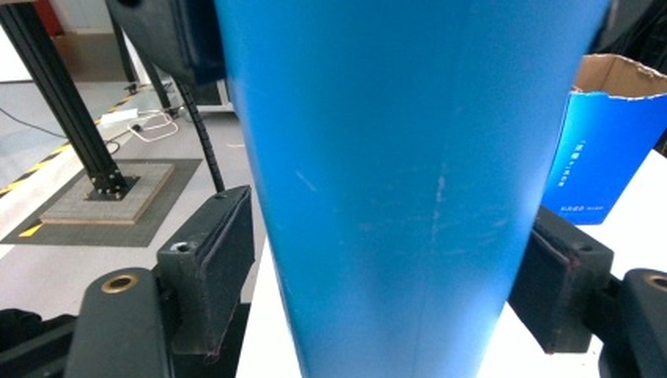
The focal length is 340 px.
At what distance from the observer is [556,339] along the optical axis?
0.089 m

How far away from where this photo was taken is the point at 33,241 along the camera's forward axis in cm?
137.2

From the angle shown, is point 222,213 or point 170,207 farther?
point 170,207

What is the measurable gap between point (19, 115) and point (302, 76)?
3.241 m

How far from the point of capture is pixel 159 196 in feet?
5.190

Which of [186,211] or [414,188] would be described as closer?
[414,188]

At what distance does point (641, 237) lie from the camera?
0.376 metres

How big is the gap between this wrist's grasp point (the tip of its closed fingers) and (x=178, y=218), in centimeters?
150.9

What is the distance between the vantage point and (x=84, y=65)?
9.701ft

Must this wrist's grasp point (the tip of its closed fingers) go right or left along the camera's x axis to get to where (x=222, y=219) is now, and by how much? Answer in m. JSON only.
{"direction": "left", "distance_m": 0.040}

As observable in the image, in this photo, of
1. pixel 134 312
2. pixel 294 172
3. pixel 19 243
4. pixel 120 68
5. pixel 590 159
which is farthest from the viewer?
pixel 120 68

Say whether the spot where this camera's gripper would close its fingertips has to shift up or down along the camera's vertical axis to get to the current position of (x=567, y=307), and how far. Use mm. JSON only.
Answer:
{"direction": "down", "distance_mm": 24}

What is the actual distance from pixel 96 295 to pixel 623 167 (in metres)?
0.437

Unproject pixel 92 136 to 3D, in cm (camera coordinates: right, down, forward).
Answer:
(-100.5, -21.8, 141.6)

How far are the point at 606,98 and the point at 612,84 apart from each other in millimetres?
108

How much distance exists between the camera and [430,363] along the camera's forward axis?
8.4 cm

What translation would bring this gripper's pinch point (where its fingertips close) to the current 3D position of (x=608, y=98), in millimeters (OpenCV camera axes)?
(230, -85, 183)

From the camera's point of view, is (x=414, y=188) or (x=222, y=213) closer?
(x=414, y=188)

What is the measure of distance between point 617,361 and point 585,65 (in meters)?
0.406

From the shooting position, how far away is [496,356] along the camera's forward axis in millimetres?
278

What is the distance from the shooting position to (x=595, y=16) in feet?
0.121

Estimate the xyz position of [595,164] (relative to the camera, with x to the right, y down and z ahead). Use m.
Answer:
(0.261, -0.024, 0.338)

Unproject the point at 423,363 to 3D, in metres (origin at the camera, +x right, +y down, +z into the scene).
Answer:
(0.022, 0.043, 0.084)

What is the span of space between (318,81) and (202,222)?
2.77 inches

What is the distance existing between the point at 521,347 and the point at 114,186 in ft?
5.647

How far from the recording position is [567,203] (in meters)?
0.369

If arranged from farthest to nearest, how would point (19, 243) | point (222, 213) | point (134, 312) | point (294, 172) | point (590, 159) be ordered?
point (19, 243), point (590, 159), point (222, 213), point (134, 312), point (294, 172)
